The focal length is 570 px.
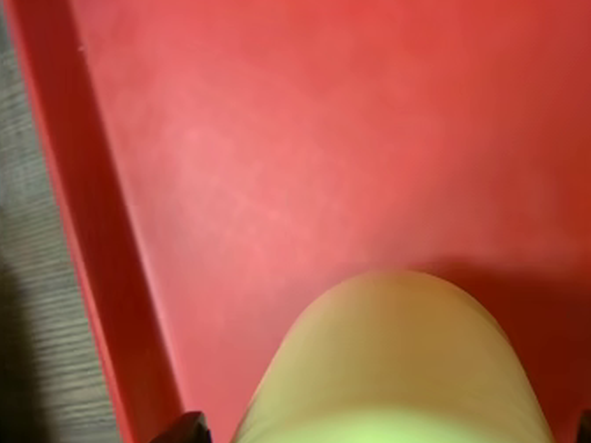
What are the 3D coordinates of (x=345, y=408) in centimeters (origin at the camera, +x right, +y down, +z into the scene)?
(0.7, 2.5, 7.4)

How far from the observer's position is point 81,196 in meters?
0.211

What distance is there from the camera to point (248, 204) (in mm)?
194

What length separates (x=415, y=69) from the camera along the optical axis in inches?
6.54

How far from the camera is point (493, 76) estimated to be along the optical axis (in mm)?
156

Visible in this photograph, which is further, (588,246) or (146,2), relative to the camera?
(146,2)

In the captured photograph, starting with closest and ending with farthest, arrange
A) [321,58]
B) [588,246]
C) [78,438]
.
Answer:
[588,246] → [321,58] → [78,438]

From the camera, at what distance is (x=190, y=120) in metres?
0.203

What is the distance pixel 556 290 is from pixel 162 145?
139 millimetres

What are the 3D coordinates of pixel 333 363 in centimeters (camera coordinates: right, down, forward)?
(0.6, 2.3, 9.2)

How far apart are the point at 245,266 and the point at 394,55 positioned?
83 millimetres

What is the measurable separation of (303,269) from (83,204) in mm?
81

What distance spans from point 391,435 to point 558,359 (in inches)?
3.99

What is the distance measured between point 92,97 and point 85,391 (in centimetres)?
11.0

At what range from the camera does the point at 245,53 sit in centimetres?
19.3

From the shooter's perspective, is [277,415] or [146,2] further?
[146,2]

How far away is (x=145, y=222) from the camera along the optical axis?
213 mm

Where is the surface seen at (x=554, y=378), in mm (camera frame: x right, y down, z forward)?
(72, 44, 149)

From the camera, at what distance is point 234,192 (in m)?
0.196

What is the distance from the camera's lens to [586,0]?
143mm

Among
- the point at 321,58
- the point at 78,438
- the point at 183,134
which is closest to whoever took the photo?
the point at 321,58

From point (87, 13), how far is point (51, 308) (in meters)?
0.111
